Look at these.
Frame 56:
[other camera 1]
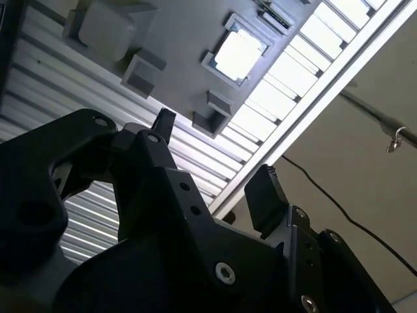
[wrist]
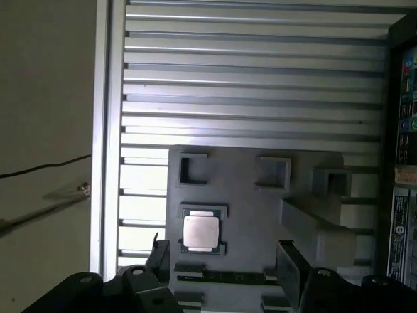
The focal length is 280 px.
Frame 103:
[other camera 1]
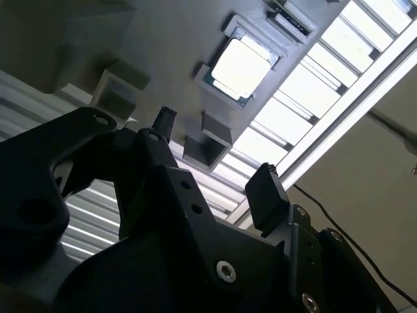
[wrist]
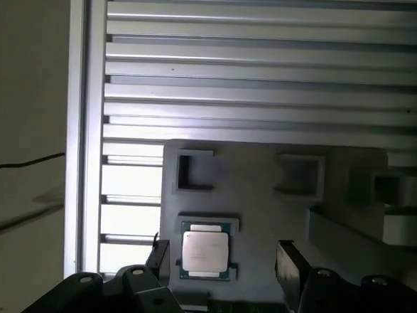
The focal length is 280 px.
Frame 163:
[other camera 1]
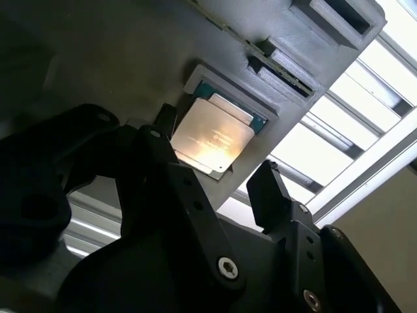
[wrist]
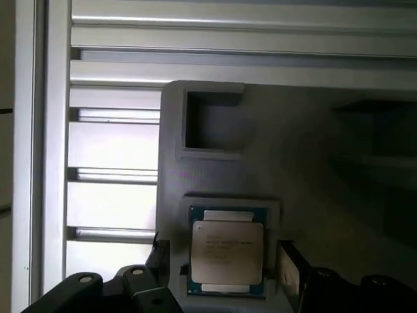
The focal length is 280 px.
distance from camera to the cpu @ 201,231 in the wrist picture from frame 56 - 334 mm
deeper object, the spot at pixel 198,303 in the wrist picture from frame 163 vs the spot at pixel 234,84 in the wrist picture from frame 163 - the spot at pixel 198,303 in the wrist picture from frame 163
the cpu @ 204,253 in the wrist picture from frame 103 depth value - 257 mm
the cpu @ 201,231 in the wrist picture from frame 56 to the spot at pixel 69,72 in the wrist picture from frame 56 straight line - 1104 mm
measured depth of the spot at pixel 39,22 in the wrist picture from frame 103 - 1085 mm
